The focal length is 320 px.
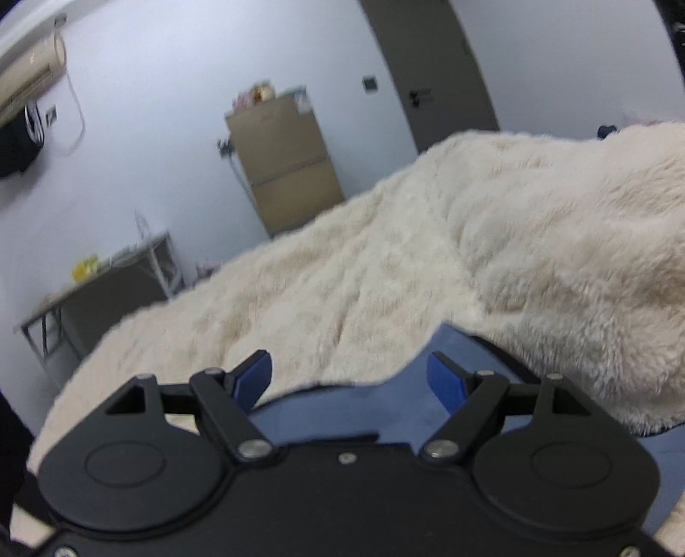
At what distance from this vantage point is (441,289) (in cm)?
36.3

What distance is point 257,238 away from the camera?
5.381 feet

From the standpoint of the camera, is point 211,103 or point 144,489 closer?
point 144,489

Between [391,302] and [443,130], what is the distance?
1.818 metres

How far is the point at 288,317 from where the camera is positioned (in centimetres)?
45.8

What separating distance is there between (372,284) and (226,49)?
175.4cm

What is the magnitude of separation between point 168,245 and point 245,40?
123.4 centimetres

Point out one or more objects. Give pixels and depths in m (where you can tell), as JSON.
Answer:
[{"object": "air conditioner", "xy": [30, 73]}, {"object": "grey door", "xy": [432, 73], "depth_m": 1.697}, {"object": "blanket", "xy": [385, 265], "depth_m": 0.450}, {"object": "garment", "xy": [342, 411], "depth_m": 0.247}, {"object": "brown cabinet", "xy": [287, 163], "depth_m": 1.236}, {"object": "grey table", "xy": [98, 291], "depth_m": 1.361}]

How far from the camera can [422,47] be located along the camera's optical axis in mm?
1638

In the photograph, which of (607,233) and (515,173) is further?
(515,173)

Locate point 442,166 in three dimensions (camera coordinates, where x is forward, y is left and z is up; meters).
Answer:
(0.632, -0.195, 0.247)

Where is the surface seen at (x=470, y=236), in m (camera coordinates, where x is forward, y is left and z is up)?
(0.343, -0.136, 0.051)

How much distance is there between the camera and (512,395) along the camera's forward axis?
81 millimetres

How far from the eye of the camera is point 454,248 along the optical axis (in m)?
0.430

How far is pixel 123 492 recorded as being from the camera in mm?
36

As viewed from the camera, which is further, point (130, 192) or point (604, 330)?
point (130, 192)

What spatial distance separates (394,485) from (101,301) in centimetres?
193.1

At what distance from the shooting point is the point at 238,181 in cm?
154.3
